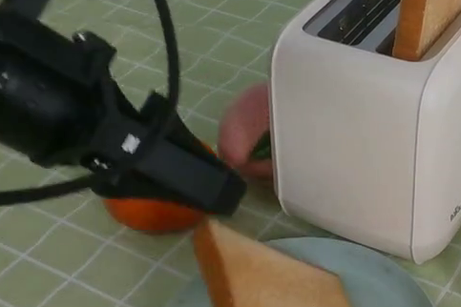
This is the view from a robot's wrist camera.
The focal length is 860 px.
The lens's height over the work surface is 45.1 centimeters.
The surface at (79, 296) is 0.0 centimeters above the work surface.
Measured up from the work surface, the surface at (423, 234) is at 5.5 centimeters.
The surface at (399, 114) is 15.0 centimeters above the work surface.
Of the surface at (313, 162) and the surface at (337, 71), the surface at (337, 71) is higher.
